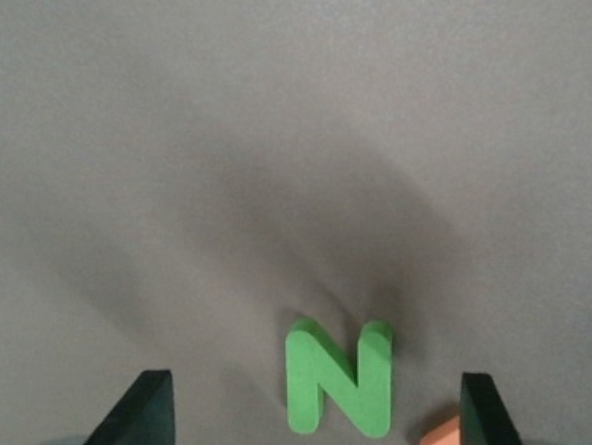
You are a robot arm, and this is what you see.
alignment move for the green letter, in centimeters? No need to be exact.

I'd say 0 centimeters right and 1 centimeter up.

Determine the axial distance between the fingertips and the green letter. (Unit: centimeters) No need to be exact.

1 centimeter from the fingertips.

